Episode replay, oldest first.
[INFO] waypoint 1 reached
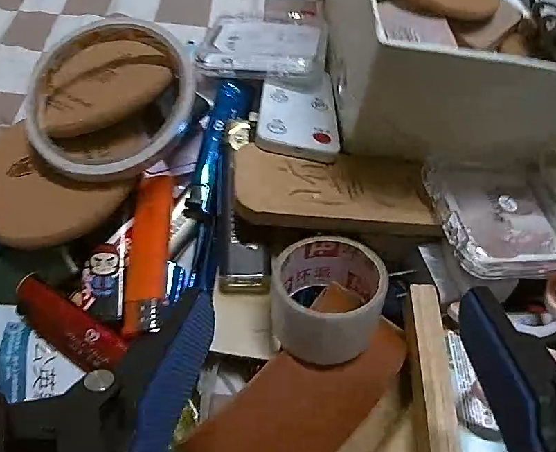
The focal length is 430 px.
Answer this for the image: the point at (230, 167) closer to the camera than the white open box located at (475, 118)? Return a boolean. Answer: false
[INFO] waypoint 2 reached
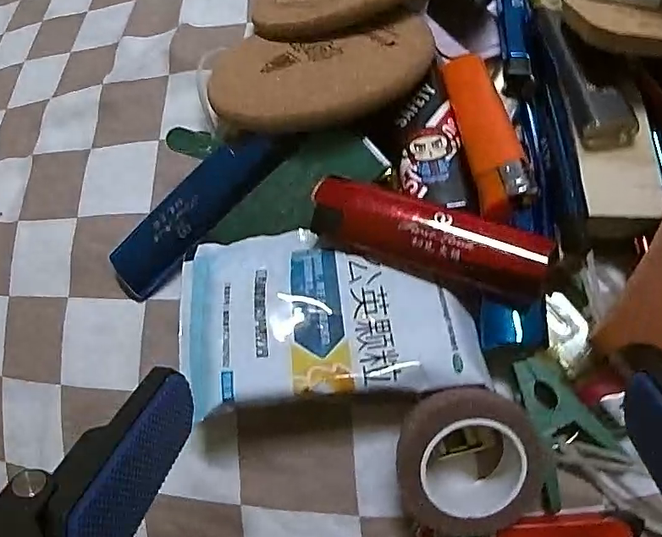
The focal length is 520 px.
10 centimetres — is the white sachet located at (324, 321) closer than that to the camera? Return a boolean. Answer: false
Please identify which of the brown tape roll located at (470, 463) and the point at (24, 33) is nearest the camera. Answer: the brown tape roll located at (470, 463)
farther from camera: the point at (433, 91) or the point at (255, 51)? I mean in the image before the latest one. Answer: the point at (255, 51)
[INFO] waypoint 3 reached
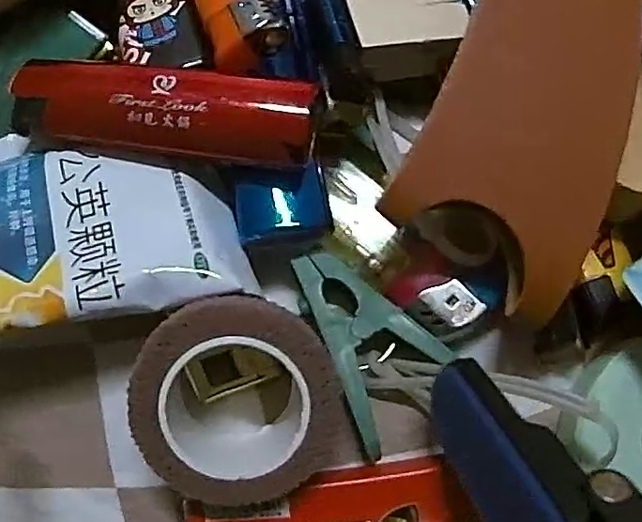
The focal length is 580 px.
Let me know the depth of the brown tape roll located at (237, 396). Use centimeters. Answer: approx. 13.9 centimetres
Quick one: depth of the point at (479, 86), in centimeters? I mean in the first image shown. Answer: approx. 15.1 centimetres
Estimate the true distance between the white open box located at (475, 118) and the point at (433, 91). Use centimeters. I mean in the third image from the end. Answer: approx. 3.1 centimetres
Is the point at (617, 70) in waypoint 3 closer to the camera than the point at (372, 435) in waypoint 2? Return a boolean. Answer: true
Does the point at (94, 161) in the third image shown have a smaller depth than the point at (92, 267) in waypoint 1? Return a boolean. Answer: true
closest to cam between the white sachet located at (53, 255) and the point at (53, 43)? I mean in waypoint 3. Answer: the white sachet located at (53, 255)
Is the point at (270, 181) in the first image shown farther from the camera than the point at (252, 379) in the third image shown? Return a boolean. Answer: true
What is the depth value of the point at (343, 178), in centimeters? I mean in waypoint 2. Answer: approx. 18.5 centimetres
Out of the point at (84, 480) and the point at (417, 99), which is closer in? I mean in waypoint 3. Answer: the point at (84, 480)
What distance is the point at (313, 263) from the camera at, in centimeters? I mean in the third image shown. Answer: approx. 14.3 centimetres
